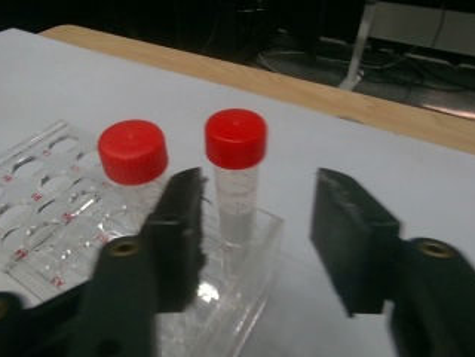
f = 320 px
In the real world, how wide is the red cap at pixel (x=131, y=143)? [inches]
Approx. 0.8 inches
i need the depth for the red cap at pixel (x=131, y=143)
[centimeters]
Approx. 9.8 centimeters
